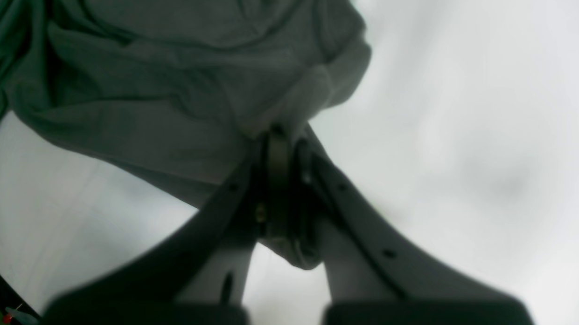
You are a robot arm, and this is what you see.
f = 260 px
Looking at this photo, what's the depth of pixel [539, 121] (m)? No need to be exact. 0.16 metres
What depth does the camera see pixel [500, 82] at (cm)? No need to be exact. 17 centimetres
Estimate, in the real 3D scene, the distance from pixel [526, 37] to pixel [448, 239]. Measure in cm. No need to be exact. 14 centimetres
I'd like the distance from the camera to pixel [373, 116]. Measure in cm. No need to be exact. 18 centimetres
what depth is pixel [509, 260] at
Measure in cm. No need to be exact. 16 centimetres
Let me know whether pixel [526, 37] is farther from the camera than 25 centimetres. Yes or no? No
